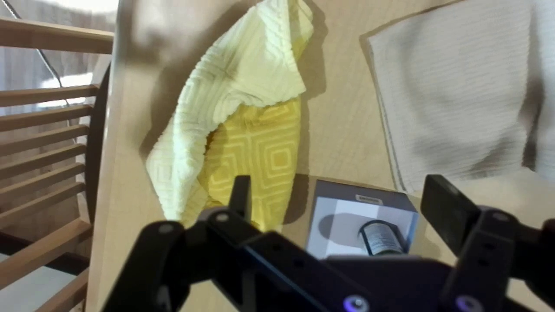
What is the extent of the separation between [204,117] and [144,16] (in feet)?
0.514

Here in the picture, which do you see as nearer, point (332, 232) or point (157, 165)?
point (157, 165)

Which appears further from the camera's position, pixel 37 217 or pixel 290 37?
pixel 37 217

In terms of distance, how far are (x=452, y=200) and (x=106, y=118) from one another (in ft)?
1.464

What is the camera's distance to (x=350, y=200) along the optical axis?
387 mm

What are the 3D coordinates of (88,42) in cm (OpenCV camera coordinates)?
(-32.6, -19.5, 54.3)

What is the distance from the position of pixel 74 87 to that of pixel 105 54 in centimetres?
8.5

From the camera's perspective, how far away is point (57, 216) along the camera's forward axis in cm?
143.8

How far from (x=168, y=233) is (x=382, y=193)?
1.194 ft

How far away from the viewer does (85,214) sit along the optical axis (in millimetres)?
752

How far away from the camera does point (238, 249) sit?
3.76 inches

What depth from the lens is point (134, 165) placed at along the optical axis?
18.09 inches

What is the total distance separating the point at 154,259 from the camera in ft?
0.305

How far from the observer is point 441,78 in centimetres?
37.9

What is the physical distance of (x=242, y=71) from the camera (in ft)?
1.175

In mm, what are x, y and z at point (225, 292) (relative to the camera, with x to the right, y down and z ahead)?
(-19, 48, 111)

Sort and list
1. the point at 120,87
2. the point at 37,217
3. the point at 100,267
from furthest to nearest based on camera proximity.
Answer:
1. the point at 37,217
2. the point at 100,267
3. the point at 120,87

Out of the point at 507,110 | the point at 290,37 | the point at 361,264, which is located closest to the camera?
the point at 361,264

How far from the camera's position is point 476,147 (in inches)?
15.74

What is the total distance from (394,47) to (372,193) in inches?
7.15

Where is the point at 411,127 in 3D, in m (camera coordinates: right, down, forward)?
(0.166, -0.037, 0.400)

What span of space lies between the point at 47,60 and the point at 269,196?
1.261 meters

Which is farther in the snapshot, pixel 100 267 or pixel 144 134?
pixel 100 267
